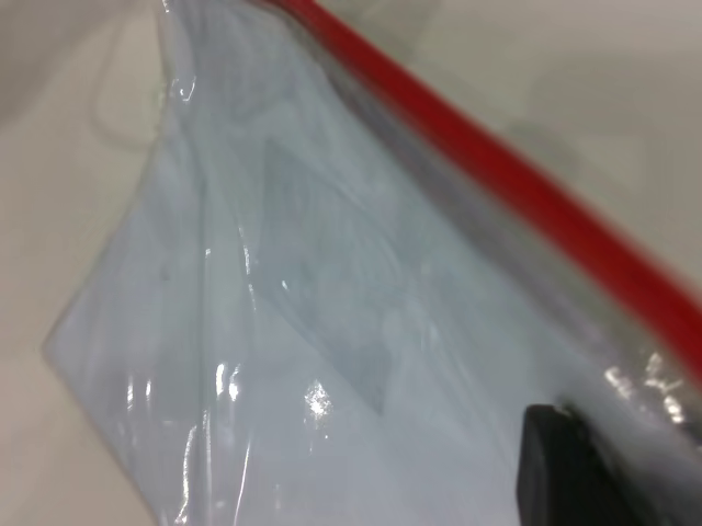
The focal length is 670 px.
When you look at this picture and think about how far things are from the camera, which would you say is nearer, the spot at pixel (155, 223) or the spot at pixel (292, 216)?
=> It looks like the spot at pixel (292, 216) is nearer.
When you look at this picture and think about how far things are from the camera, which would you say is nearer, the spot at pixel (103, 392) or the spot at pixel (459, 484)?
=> It looks like the spot at pixel (459, 484) is nearer.
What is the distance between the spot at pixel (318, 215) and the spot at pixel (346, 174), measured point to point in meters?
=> Just about 0.021 metres.
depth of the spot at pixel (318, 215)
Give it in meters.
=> The camera is 0.292 metres from the spot at pixel (318, 215).
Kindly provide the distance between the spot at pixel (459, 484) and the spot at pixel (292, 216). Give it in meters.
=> roughly 0.136 metres
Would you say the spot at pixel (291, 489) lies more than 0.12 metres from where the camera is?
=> Yes.
